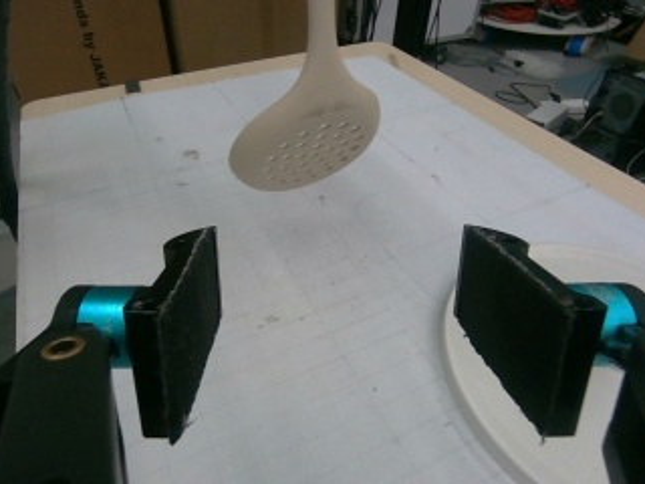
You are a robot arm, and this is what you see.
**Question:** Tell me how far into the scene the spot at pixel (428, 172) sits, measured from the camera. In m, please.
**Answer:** 0.447

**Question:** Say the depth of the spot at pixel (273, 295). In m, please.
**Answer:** 0.318

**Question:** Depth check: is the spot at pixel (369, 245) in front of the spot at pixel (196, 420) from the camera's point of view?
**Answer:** No.

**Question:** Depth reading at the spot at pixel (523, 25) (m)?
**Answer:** 2.582

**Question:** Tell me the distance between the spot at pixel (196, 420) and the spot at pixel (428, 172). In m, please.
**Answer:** 0.319

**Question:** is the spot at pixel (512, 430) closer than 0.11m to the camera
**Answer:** No.

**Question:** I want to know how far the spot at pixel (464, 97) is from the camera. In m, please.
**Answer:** 0.629

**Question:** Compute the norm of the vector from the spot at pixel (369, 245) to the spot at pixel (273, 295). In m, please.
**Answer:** 0.094

